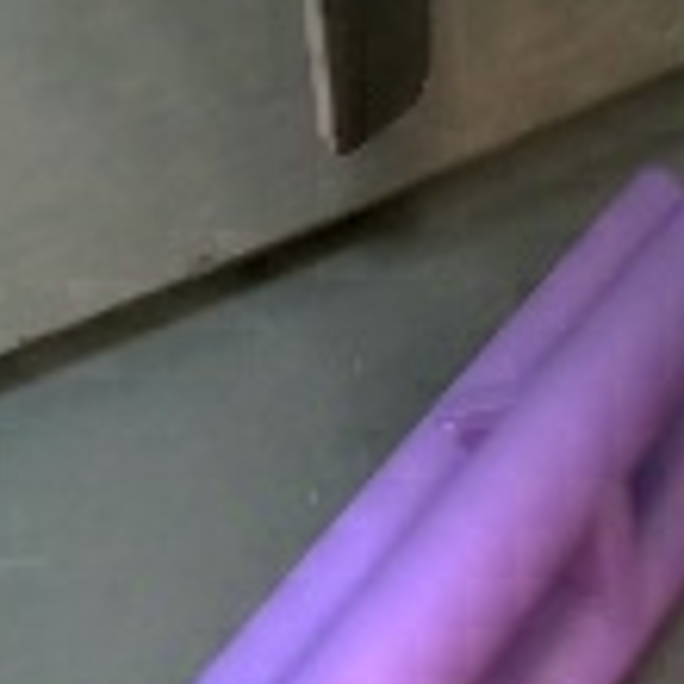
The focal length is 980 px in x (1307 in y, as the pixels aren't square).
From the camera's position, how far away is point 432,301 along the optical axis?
18.7 cm

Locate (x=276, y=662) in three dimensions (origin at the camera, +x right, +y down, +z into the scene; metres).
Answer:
(-0.008, 0.031, 0.127)

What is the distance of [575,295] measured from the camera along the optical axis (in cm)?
15.2

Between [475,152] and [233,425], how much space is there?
0.061 meters

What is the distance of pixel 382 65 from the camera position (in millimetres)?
147

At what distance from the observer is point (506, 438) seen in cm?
11.9

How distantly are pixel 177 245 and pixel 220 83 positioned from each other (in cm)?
2.3

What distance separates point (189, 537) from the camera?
17.0cm

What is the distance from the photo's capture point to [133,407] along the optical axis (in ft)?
0.610

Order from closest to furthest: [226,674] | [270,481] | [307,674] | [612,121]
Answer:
[307,674], [226,674], [270,481], [612,121]

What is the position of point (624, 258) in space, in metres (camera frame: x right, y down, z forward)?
(0.046, -0.010, 0.155)

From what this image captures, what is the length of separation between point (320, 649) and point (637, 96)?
127 millimetres

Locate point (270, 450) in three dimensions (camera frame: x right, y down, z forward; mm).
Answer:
(-12, 15, 176)

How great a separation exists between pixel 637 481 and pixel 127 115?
0.103m

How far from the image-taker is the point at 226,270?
193mm

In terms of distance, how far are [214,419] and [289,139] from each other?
41 millimetres

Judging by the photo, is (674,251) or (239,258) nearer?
(674,251)

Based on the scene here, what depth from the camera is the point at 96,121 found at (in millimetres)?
184

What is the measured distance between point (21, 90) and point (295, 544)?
76 mm

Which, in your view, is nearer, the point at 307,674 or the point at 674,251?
the point at 307,674

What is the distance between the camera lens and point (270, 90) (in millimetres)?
187

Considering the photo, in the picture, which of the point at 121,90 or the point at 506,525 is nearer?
the point at 506,525

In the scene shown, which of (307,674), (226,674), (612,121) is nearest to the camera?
(307,674)
